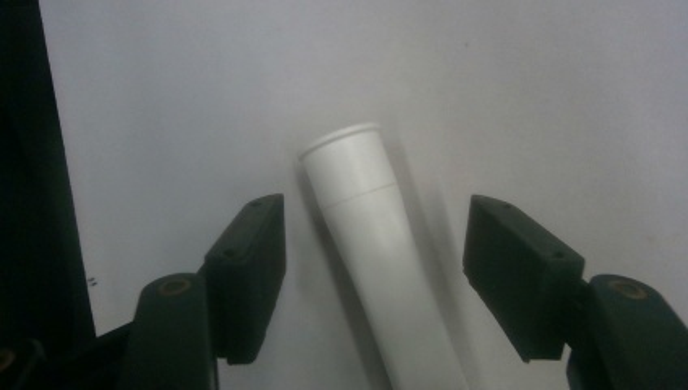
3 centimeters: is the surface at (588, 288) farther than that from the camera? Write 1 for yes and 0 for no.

1

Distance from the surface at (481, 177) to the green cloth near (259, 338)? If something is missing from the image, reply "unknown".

unknown

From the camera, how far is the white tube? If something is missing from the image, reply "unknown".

9.5 centimeters.

